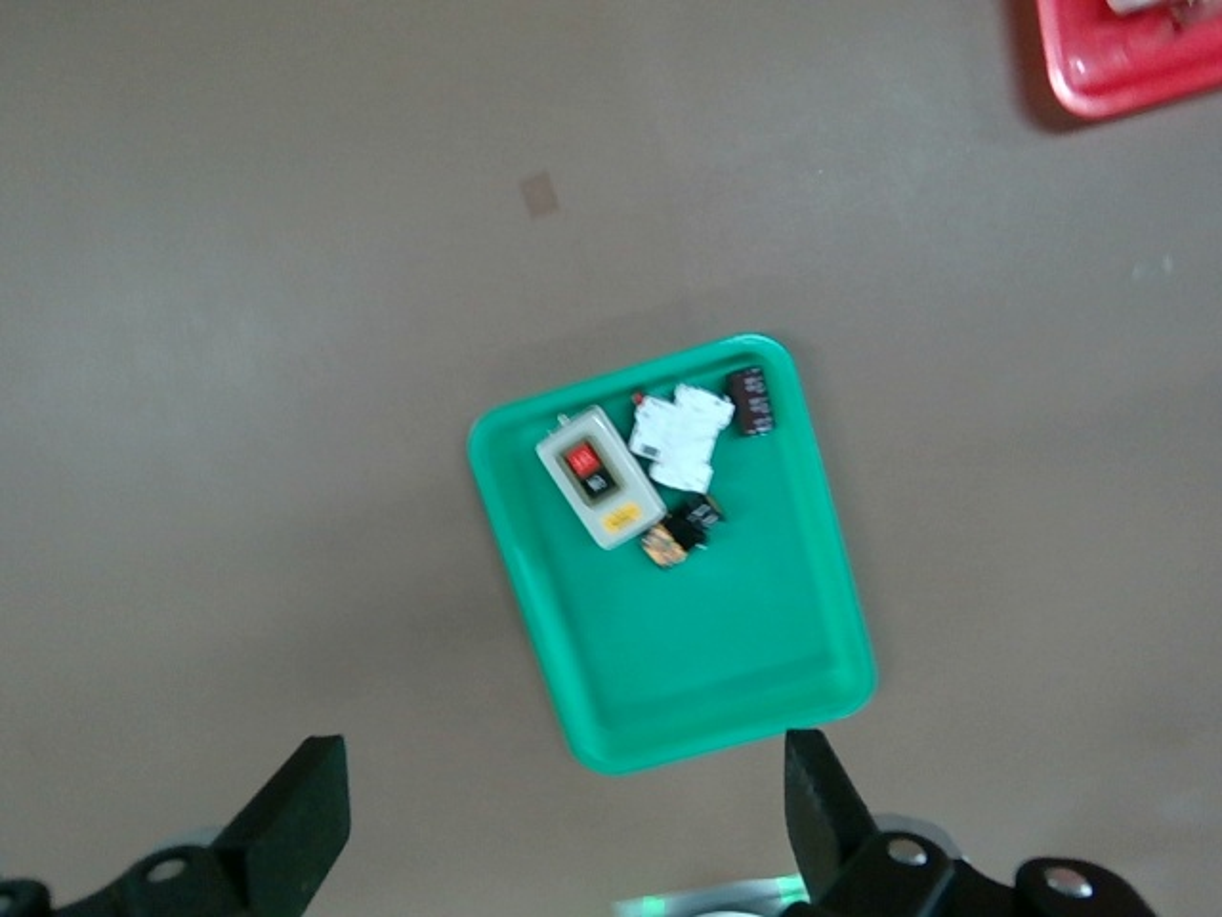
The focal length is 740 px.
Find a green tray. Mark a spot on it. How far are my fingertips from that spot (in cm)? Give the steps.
Where the fingertips would meet: at (570, 746), depth: about 16.4 cm
Green tray: at (739, 644), depth: about 63.6 cm
Ahead = object depth - fingertip depth = 63.6 - 16.4 = 47.2 cm
Right of the fingertips: about 11.6 cm
Down from the fingertips: about 9.1 cm
Total distance = sqrt(ahead^2 + right^2 + down^2) = sqrt(47.2^2 + 11.6^2 + 9.1^2) = 49.4 cm
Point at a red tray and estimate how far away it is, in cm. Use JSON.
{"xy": [1114, 65], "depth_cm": 53.0}
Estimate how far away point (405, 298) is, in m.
0.587
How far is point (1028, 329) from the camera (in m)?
0.576
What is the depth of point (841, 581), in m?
0.602
